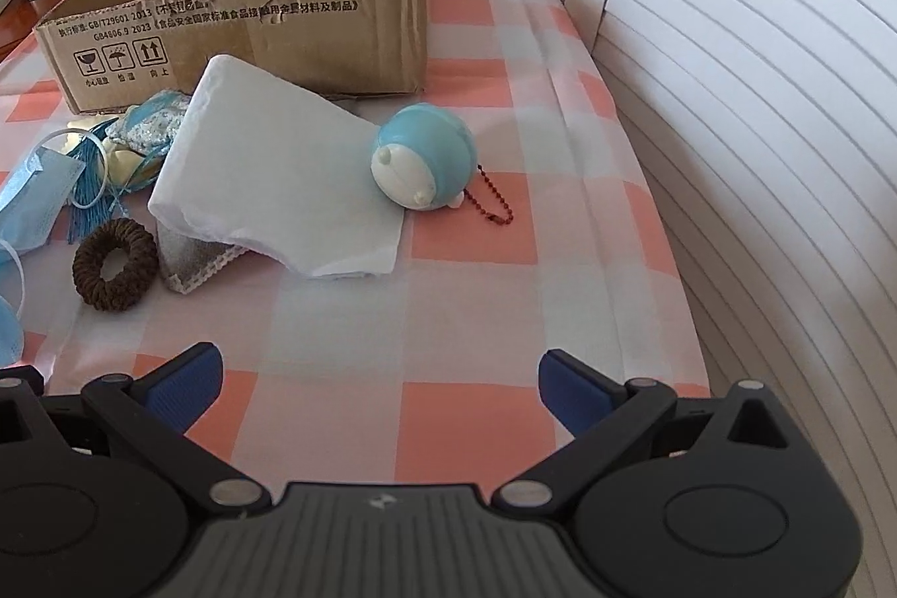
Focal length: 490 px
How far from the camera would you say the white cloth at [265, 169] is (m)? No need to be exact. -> 0.21
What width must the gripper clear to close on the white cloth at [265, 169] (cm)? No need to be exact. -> 11
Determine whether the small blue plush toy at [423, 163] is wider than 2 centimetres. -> yes
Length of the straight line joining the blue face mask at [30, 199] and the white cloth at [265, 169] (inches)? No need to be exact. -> 5
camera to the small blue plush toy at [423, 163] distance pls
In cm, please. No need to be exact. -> 20
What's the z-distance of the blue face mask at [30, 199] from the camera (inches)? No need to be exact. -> 8
